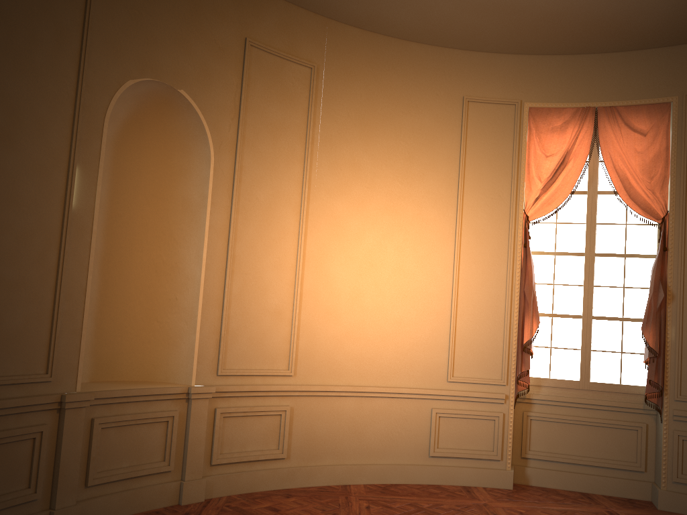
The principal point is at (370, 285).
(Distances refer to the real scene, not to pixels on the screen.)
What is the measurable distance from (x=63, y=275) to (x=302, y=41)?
299cm

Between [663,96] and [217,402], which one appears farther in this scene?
[663,96]

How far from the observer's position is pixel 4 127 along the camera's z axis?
131 inches

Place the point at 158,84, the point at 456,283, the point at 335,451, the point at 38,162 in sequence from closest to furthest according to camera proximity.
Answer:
the point at 38,162 → the point at 158,84 → the point at 335,451 → the point at 456,283

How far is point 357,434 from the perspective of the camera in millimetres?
5483

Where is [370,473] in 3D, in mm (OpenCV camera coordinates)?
(-9, 1731, 5471)

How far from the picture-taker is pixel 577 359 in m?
5.83

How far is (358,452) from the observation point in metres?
5.48

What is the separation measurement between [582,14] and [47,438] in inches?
208

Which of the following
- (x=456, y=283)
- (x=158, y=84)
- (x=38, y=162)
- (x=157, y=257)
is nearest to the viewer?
(x=38, y=162)

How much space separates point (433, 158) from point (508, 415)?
259cm

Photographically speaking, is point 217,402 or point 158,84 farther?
point 217,402

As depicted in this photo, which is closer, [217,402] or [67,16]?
[67,16]

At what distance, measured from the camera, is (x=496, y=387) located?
5.73 metres

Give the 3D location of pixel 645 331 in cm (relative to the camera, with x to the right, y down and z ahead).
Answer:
(249, 42, 540)

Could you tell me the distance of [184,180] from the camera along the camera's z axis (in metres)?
4.84

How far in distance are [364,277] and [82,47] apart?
290 cm

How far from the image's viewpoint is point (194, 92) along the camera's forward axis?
15.2ft

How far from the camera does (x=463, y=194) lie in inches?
231

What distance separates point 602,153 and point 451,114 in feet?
4.97

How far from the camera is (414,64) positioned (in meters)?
5.85

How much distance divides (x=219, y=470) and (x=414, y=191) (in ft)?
10.1

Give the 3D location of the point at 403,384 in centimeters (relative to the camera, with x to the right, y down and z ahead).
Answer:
(31, 94, 564)
